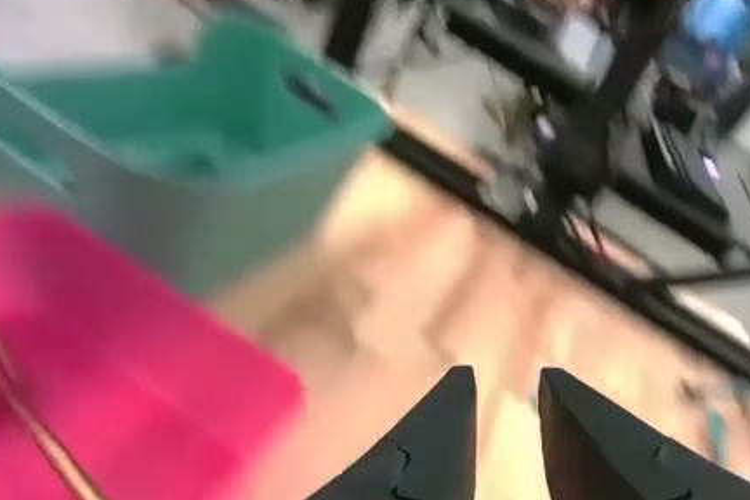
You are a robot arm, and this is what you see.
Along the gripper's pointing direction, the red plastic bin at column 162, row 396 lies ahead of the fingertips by 18.1 cm.
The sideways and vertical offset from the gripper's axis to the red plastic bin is 17.8 cm left and 10.9 cm down.
